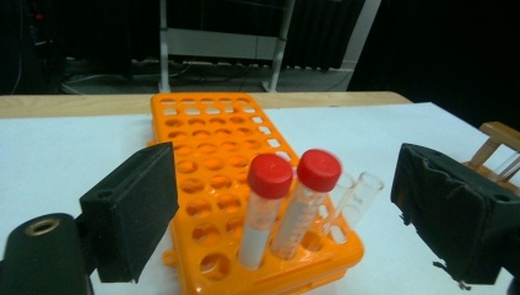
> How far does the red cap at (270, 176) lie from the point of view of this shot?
5 inches
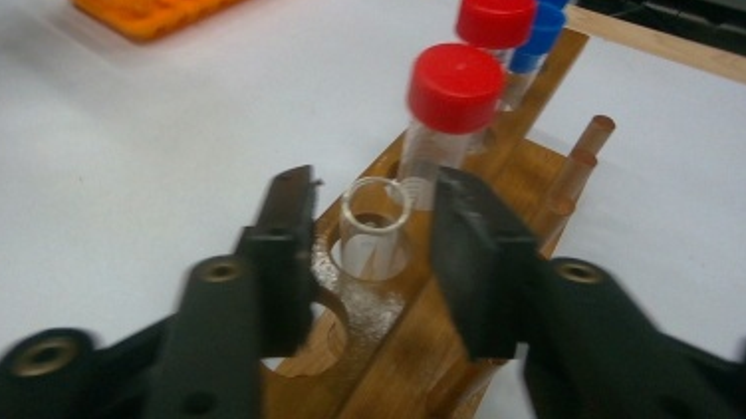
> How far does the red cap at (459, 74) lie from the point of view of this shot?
4 inches
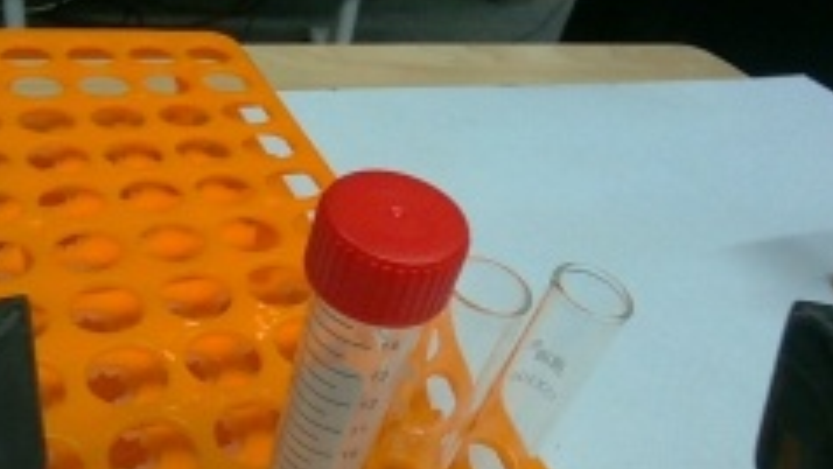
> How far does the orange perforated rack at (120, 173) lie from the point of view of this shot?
9 inches
